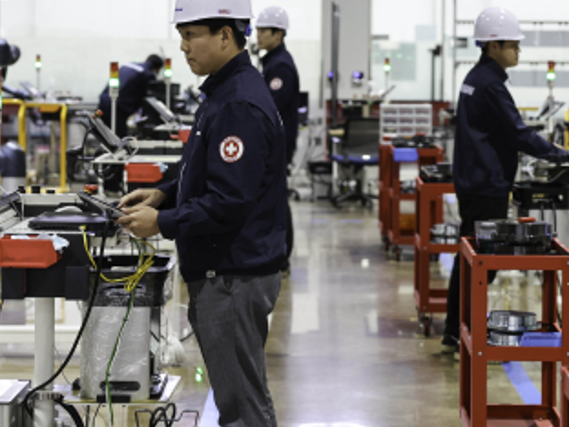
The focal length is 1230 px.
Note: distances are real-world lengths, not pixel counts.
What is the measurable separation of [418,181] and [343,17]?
24.4 feet

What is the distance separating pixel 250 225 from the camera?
3665 mm

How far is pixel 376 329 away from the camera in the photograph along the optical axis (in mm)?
7273

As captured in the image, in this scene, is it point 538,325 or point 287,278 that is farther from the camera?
point 287,278

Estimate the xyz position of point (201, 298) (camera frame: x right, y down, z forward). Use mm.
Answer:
(-247, 252, 3698)

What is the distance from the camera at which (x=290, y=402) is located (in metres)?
5.77

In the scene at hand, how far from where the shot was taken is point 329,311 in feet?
25.6

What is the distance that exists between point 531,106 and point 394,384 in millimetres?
8979

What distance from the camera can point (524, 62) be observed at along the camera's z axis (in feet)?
47.8

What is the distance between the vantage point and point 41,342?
12.2 ft

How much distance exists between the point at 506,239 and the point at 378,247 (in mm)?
5607

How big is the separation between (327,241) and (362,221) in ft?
4.65

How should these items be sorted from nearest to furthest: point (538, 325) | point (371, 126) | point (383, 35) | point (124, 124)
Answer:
point (538, 325) → point (124, 124) → point (371, 126) → point (383, 35)

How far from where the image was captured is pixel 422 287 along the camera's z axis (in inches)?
289

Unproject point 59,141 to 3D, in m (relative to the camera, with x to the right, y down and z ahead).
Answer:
(-2.64, -0.85, 14.49)

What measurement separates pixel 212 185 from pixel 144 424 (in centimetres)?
196

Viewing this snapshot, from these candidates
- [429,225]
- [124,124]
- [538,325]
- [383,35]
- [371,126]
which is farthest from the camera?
[383,35]

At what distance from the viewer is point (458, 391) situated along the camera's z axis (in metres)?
5.66

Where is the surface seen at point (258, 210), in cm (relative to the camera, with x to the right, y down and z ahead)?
(-8, -1, 369)

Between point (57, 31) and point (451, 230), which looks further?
point (57, 31)

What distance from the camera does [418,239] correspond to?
24.4 ft

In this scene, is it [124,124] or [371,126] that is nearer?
[124,124]

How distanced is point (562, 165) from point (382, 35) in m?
9.14
